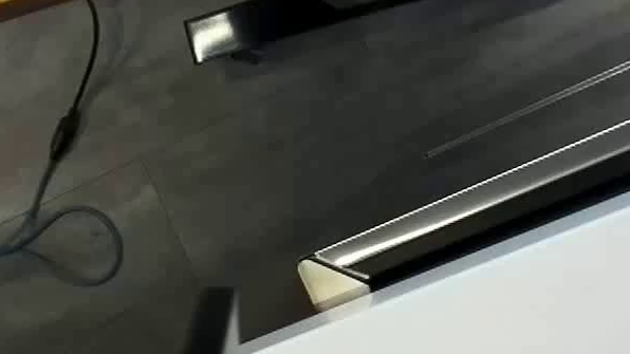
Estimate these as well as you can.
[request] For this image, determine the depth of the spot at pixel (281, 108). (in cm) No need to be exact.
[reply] 144
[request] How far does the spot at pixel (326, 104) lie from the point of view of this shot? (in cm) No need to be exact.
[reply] 142
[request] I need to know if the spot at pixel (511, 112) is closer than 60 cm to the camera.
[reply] no
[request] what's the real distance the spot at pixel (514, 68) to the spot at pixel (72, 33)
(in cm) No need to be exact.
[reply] 82
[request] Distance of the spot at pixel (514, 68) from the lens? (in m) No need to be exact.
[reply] 1.37
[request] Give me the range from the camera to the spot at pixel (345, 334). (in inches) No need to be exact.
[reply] 20
